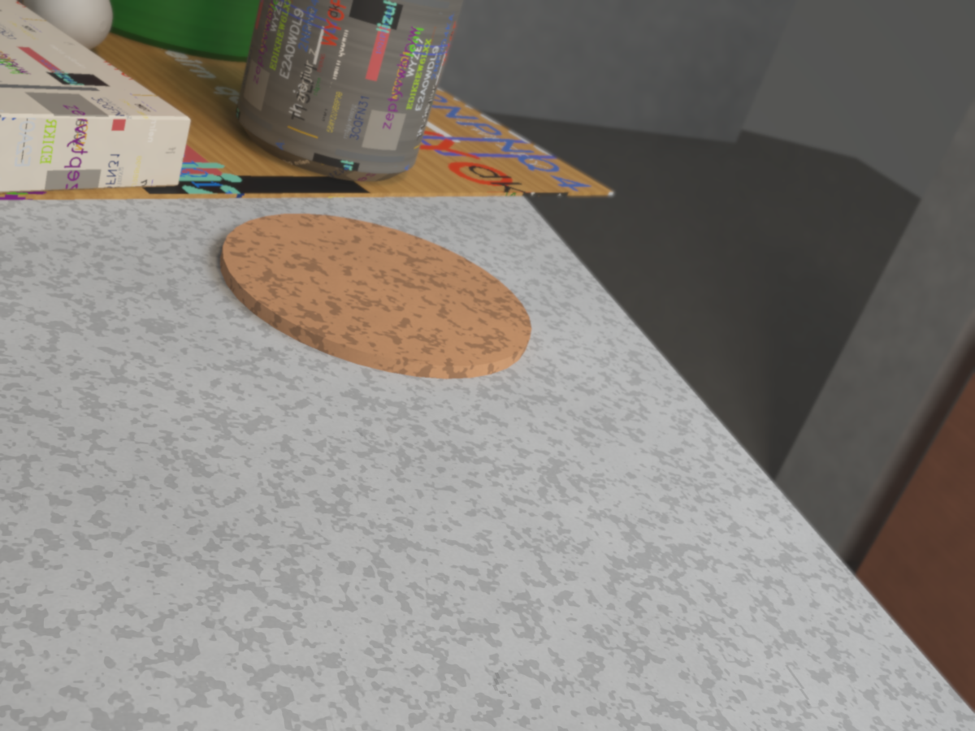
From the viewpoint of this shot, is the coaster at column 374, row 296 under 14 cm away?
No

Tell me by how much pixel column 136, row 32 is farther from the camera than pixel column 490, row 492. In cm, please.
21.6 cm

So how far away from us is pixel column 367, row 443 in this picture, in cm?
25.2 cm

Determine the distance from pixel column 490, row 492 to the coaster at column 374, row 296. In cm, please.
8.7 cm

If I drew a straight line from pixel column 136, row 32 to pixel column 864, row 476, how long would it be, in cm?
190.3 cm

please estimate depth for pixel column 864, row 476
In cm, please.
211.5 cm

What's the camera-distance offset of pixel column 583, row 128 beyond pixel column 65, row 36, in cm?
446.2 cm

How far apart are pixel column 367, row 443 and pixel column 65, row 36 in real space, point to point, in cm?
20.7 cm

